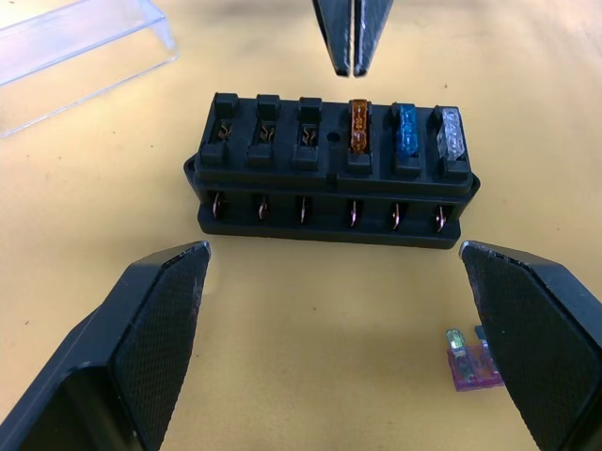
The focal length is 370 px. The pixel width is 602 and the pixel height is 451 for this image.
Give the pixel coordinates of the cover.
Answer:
(79, 53)

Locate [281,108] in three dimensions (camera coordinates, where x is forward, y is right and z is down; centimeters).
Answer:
(13.3, -0.6, -4.1)

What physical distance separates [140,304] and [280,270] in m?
0.071

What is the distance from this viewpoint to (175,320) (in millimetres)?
77

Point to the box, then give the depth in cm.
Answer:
[332,174], 11.8 cm

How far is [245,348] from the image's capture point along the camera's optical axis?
0.385 ft

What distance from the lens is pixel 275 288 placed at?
128mm

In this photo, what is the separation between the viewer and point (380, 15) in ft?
0.313

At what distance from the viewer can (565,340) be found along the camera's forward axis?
6.2 centimetres

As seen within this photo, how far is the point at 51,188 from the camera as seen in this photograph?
0.150m

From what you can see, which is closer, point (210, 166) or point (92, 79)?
point (210, 166)

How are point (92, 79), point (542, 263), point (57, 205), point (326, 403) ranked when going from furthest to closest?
1. point (92, 79)
2. point (57, 205)
3. point (326, 403)
4. point (542, 263)

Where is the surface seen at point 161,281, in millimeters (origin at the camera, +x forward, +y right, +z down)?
(72, -27, 11)

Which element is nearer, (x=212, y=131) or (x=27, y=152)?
(x=212, y=131)

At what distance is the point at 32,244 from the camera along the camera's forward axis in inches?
5.38

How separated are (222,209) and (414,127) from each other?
0.071 metres

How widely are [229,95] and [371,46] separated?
0.054 m

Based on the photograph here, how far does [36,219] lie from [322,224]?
111 mm

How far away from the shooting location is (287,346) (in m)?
0.118
